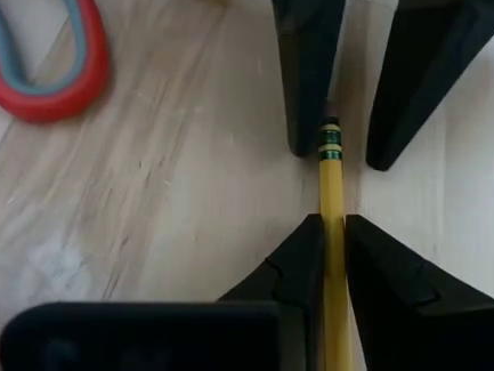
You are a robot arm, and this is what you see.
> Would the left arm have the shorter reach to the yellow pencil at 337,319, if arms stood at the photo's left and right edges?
No.
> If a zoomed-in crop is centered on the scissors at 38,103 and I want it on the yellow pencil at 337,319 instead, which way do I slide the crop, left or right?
Right.
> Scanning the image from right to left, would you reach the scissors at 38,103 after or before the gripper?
After.
